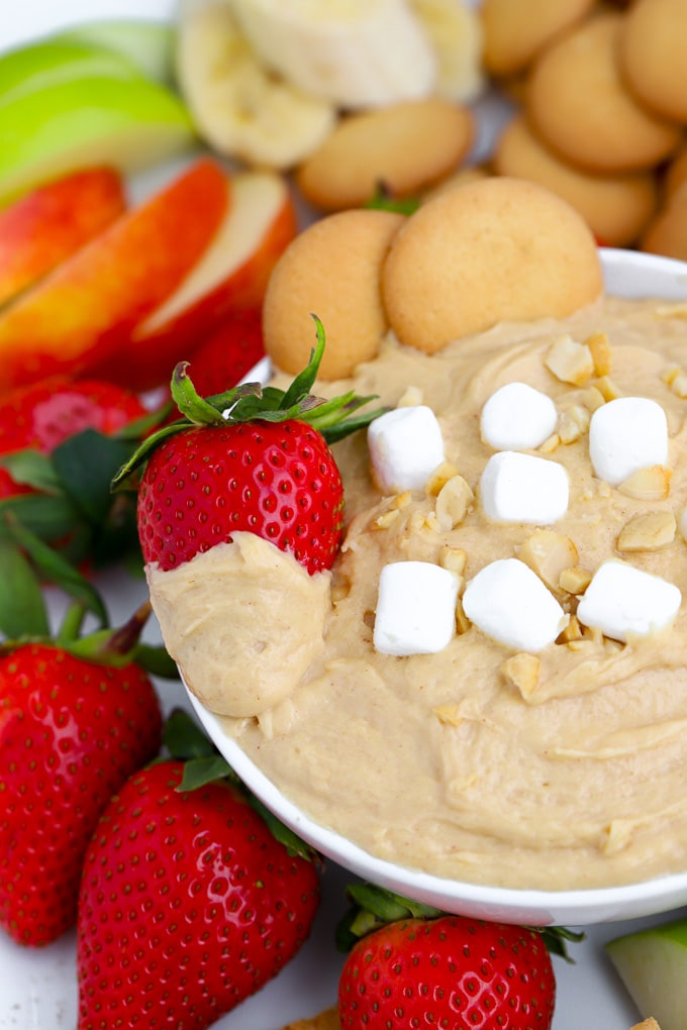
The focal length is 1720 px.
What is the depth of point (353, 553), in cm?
28.0
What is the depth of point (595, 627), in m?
0.264
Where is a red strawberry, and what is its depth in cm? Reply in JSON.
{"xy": [246, 472], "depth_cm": 26.8}
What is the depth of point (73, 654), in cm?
31.5
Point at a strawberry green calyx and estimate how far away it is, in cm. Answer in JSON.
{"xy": [259, 408], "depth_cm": 27.7}
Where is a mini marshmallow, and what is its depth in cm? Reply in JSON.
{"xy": [513, 606], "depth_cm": 26.1}
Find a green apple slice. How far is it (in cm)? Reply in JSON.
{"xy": [130, 43], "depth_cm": 40.3}
